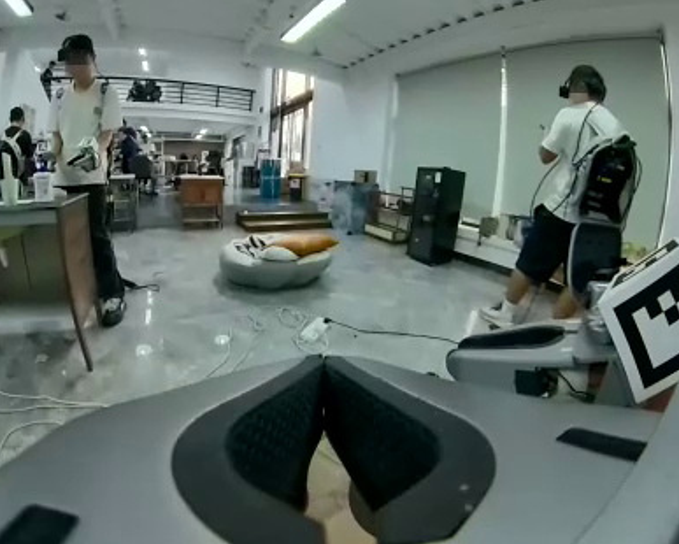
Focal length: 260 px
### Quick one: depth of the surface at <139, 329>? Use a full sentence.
The z-distance from the camera to the surface at <139, 329> is 127 centimetres.

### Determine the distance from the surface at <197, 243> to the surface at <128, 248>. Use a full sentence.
The segment joining the surface at <197, 243> and the surface at <128, 248> has a length of 76 centimetres.

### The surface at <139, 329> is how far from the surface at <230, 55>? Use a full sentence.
The vector from the surface at <230, 55> to the surface at <139, 329> has a length of 379 centimetres.

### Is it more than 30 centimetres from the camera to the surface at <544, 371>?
No.

